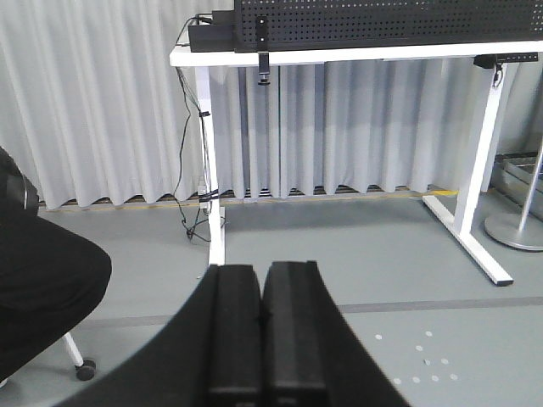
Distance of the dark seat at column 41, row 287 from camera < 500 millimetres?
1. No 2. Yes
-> 1.
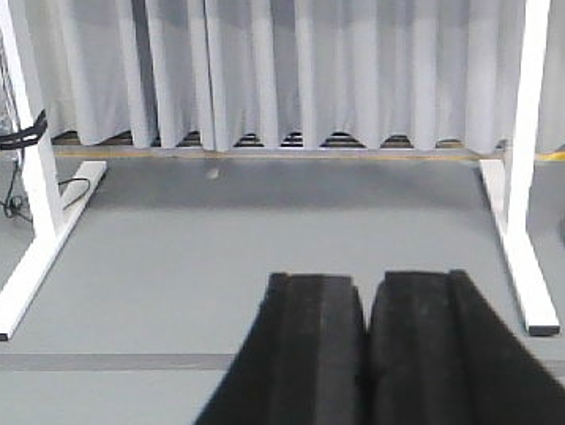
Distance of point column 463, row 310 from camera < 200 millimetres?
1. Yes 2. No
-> 1.
